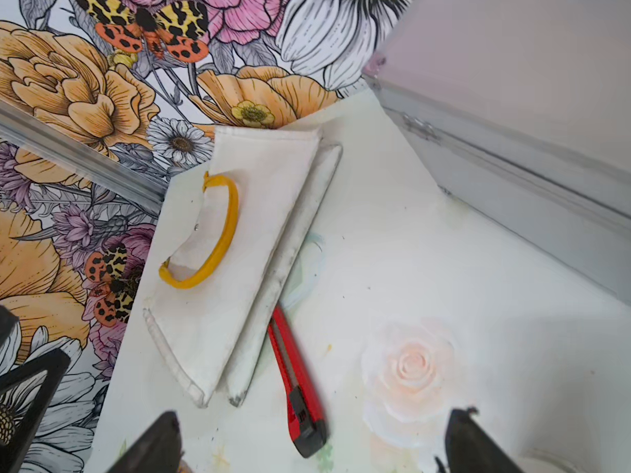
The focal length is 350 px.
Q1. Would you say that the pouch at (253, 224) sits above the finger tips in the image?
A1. yes

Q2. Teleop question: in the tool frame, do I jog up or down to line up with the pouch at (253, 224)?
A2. down

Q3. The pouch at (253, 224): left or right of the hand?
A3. left

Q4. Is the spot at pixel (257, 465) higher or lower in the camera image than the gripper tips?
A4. lower

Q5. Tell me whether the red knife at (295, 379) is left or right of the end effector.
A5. left

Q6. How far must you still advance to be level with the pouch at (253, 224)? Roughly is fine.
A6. 36cm

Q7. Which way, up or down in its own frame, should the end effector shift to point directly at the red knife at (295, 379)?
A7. down

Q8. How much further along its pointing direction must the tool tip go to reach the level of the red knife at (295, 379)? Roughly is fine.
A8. 19cm

